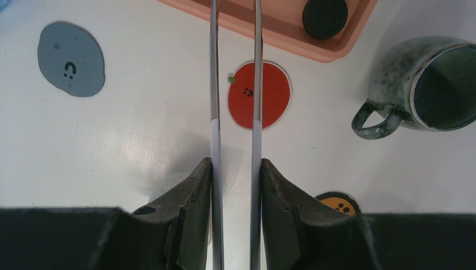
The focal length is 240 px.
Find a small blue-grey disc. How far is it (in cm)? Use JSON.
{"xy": [70, 53], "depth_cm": 29.6}
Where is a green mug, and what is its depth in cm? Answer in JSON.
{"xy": [407, 104], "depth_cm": 22.5}
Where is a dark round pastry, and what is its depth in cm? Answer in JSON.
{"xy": [326, 12], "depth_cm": 25.2}
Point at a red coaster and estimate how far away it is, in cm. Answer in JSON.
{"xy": [277, 84], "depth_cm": 30.3}
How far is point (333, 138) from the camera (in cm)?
32.7
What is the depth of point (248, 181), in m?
0.35
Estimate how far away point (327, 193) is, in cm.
35.3
